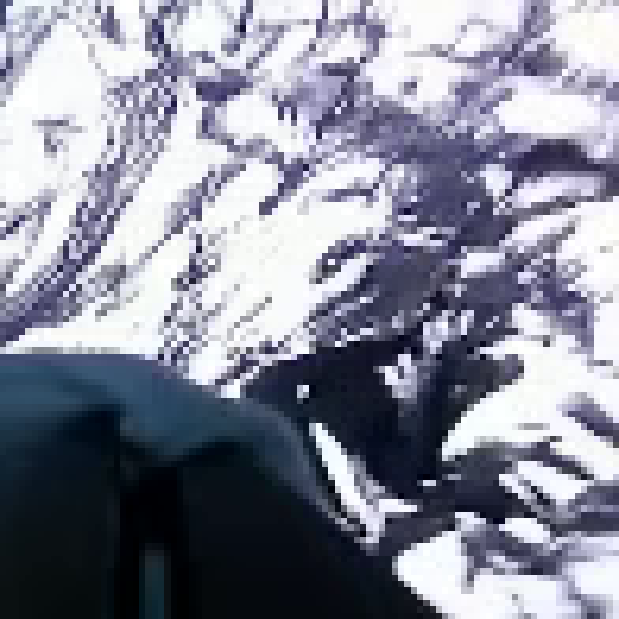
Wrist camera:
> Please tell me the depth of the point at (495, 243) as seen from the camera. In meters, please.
Approximately 0.469m
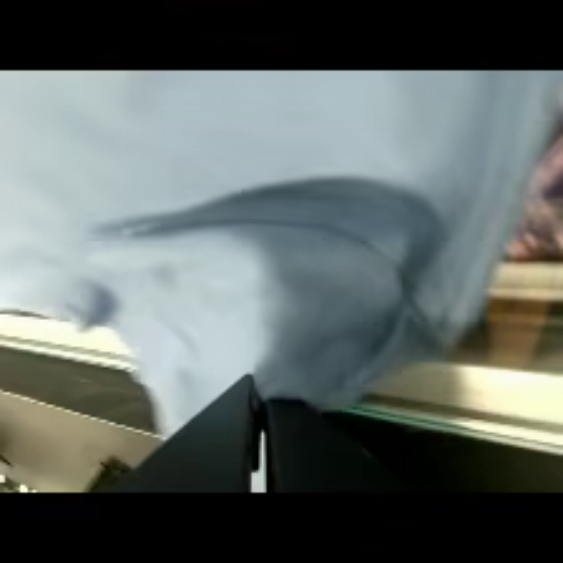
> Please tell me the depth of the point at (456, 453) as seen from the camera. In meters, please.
Approximately 0.244m
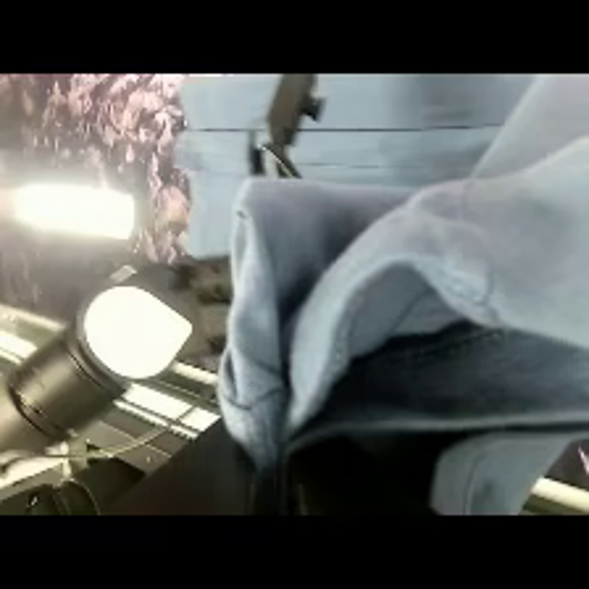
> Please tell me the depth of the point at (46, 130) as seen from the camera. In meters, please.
Approximately 0.723m
